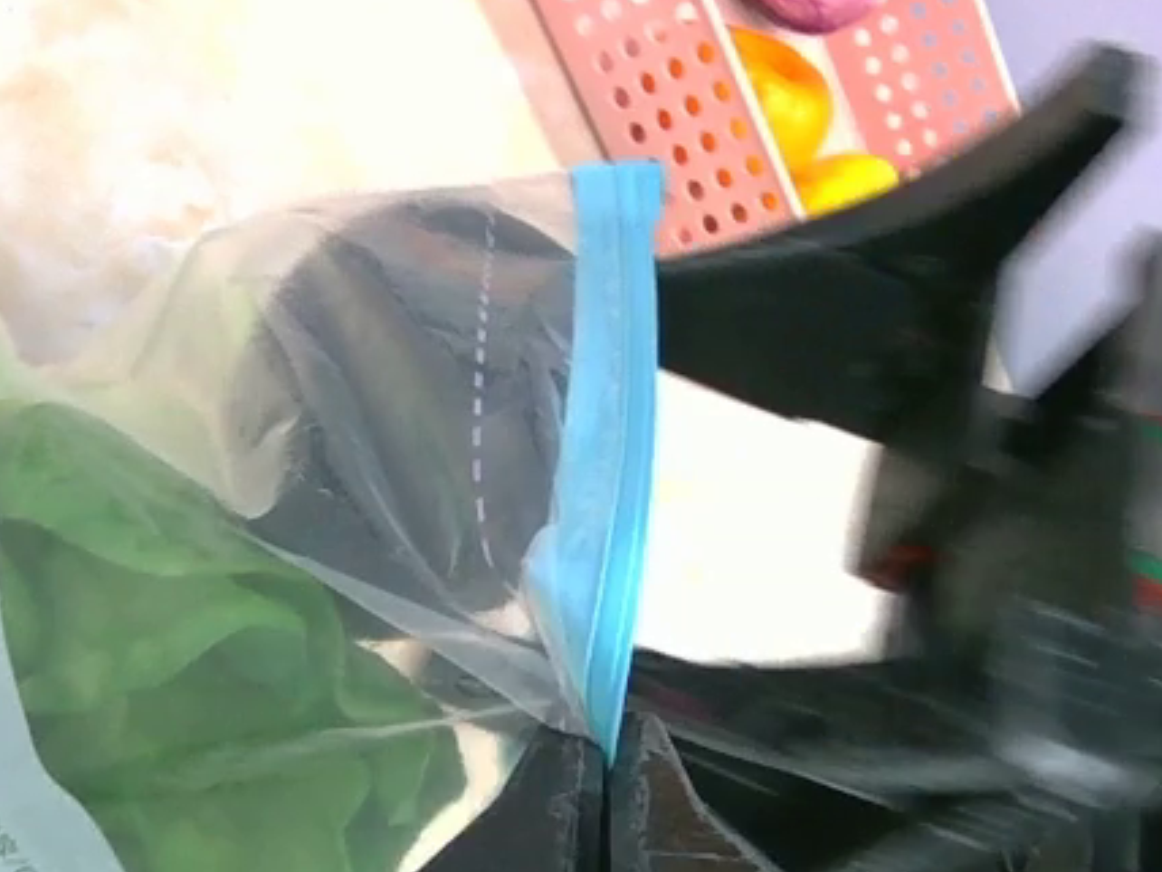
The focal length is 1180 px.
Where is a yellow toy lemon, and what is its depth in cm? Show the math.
Pixel: (780, 71)
Edge pixels: (769, 36), (816, 152)
Span in pixels = sqrt((816 - 769)^2 + (152 - 36)^2) = 125 px
True span: about 5.6 cm
Distance from the camera = focal length * true span / span in pixels = 1180 * 5.6 / 125 = 52.9 cm
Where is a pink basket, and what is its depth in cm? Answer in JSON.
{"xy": [636, 4], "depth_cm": 42.6}
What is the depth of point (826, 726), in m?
0.176
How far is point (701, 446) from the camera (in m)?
0.529
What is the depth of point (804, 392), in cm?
26.8
